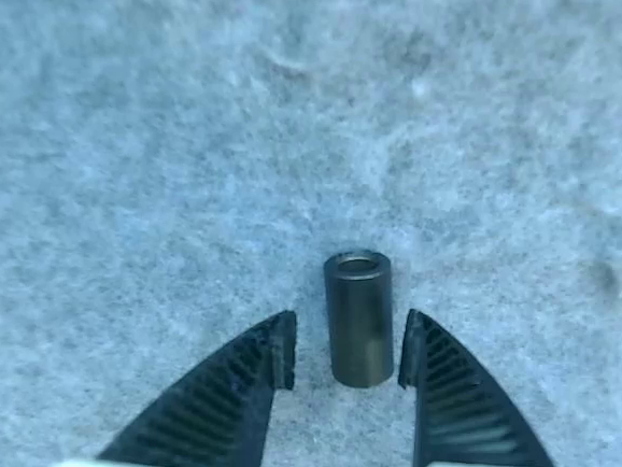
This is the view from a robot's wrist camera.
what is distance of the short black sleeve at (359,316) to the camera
About 12.4 cm.
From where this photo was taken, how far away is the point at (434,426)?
About 8.6 cm.
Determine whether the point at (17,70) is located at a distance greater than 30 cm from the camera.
No.
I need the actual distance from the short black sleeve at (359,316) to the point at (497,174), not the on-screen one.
About 5.0 cm.
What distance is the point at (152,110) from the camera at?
About 12.4 cm.
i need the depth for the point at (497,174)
About 12.0 cm.
